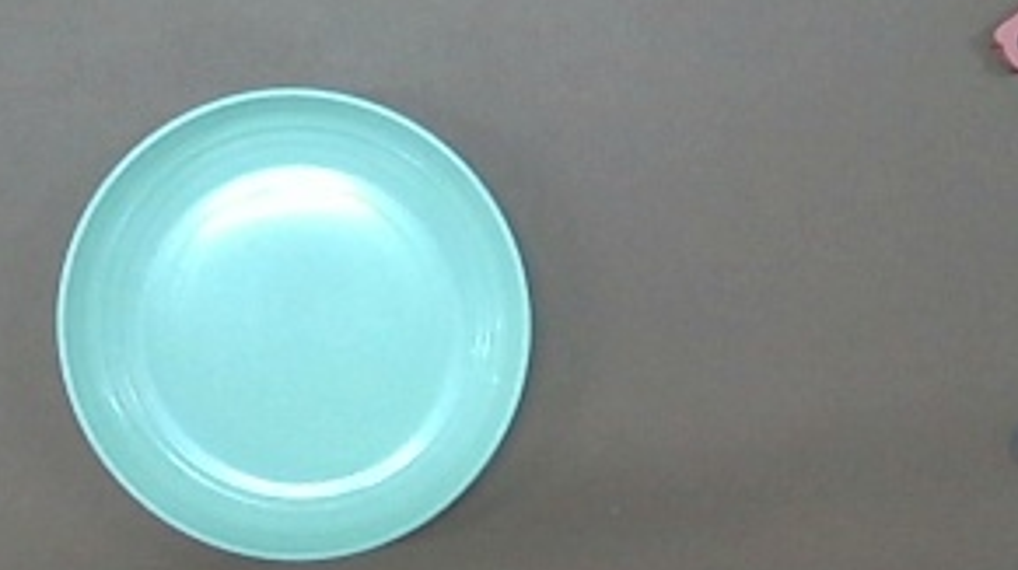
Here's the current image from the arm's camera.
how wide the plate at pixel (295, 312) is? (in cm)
19.7 cm.
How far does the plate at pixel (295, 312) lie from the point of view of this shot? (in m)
0.587 m.
